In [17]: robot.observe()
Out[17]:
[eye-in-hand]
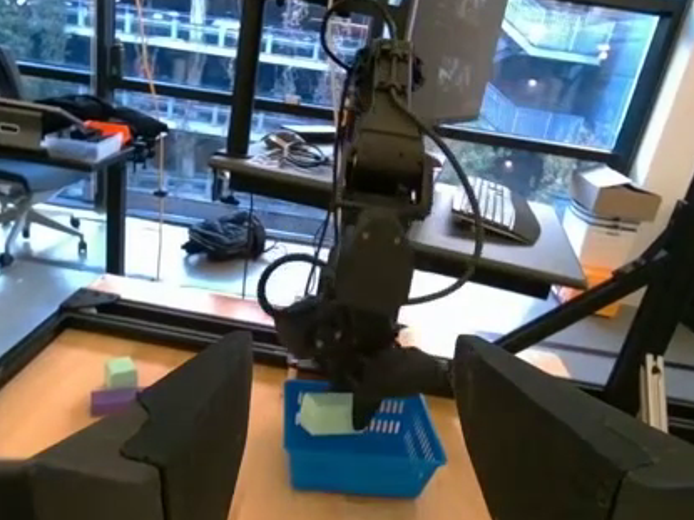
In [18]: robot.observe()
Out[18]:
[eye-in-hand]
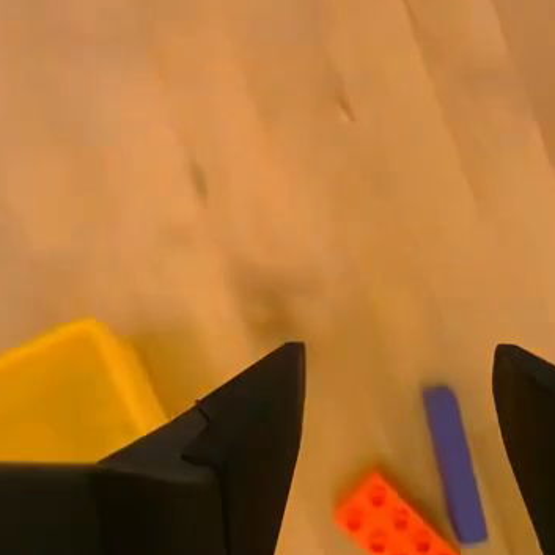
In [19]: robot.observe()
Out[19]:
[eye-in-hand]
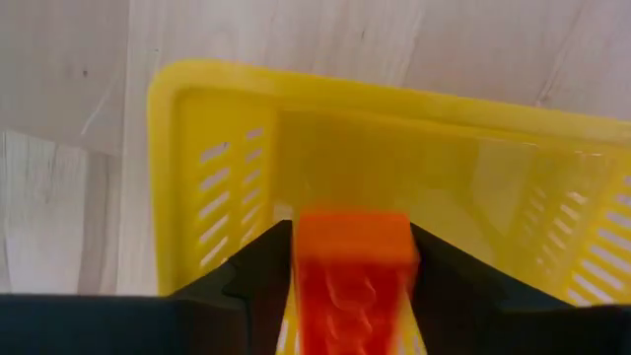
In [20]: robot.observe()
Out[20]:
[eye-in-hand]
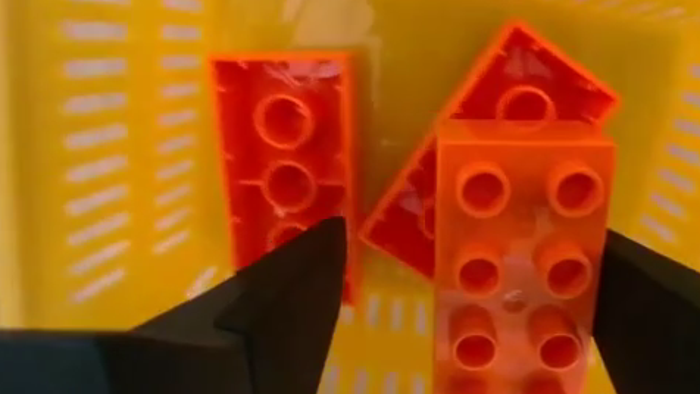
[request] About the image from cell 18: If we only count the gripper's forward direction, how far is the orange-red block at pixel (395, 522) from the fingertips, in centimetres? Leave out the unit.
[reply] 10.4
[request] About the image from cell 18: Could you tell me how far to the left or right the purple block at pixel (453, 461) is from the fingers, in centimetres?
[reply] 4.1 to the right
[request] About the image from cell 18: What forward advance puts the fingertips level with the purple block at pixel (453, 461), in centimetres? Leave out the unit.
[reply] 11.5
